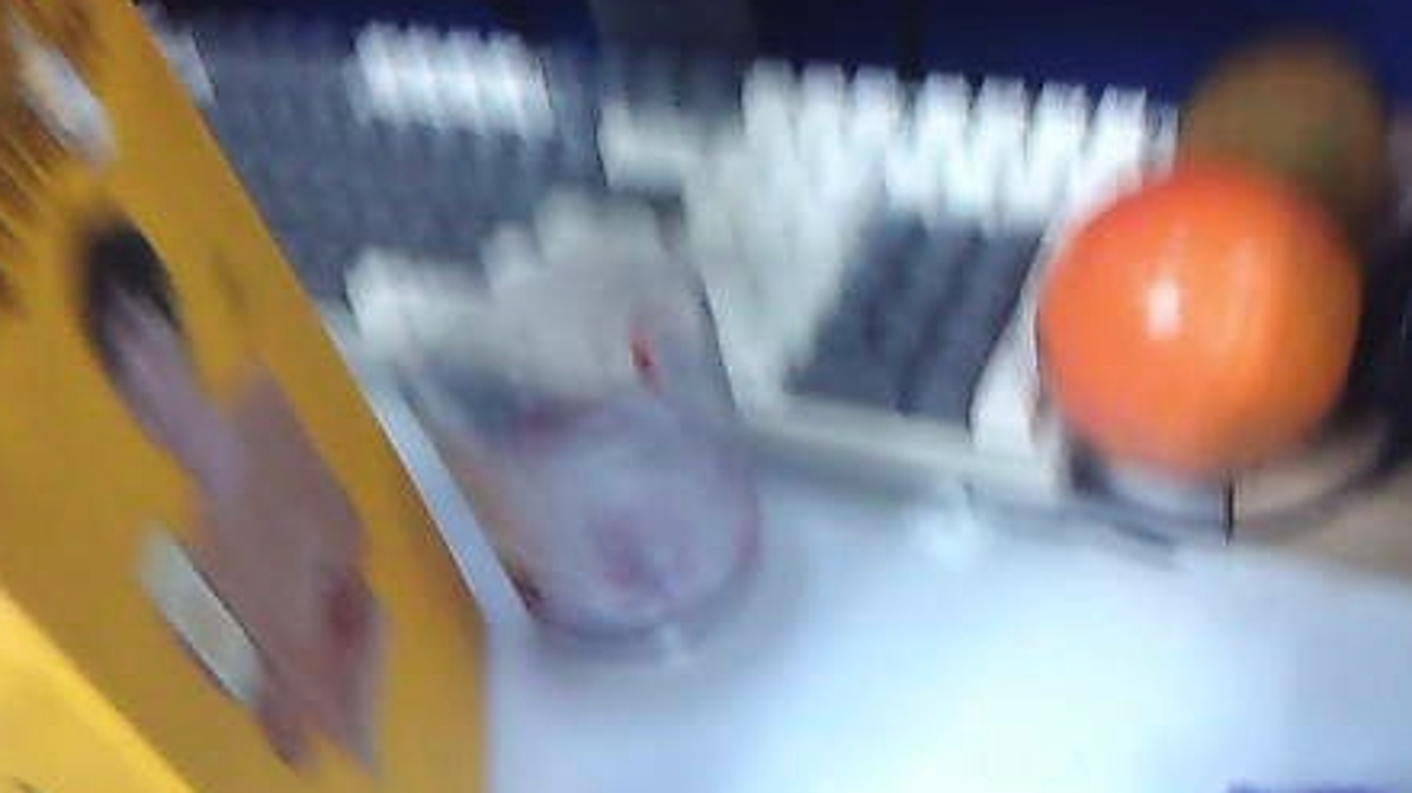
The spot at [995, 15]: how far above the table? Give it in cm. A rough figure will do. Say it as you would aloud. Six centimetres.
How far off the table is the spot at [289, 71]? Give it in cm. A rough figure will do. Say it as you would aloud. Five centimetres.
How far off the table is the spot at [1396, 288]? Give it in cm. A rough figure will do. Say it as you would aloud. Six centimetres.
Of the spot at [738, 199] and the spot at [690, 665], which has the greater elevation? The spot at [738, 199].
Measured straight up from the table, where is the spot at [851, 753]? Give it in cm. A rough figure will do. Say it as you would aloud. Zero centimetres.
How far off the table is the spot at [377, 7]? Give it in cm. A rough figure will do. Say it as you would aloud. Four centimetres.
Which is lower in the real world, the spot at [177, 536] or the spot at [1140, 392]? The spot at [1140, 392].
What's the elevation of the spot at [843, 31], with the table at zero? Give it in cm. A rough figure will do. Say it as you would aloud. Five centimetres.
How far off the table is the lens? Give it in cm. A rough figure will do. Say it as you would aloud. Thirty-two centimetres.
